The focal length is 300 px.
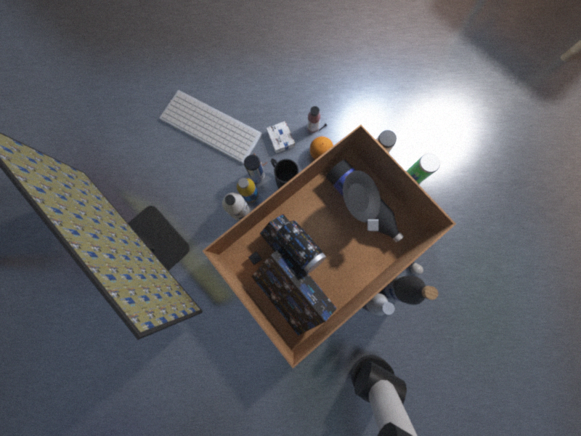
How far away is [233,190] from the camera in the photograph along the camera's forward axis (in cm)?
106.1

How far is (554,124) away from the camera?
1.085m

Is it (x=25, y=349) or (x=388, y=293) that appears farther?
(x=25, y=349)

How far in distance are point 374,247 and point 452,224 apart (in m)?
0.251

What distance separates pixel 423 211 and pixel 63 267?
1.201 meters

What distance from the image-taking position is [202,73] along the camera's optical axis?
45.13 inches

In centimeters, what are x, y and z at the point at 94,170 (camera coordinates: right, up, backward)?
(-70.3, 17.0, -108.3)

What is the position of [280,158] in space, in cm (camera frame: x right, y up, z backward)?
(-3.5, 21.4, -108.0)

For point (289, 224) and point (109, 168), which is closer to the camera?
point (289, 224)

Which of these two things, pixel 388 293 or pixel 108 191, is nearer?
pixel 388 293

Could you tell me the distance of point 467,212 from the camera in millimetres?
1033

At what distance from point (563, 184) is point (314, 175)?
33.88 inches

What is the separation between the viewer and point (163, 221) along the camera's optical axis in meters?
1.035

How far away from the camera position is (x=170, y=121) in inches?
43.20

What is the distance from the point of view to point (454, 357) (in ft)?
3.118

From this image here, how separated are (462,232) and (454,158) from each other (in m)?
0.261

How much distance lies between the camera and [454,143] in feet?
3.537
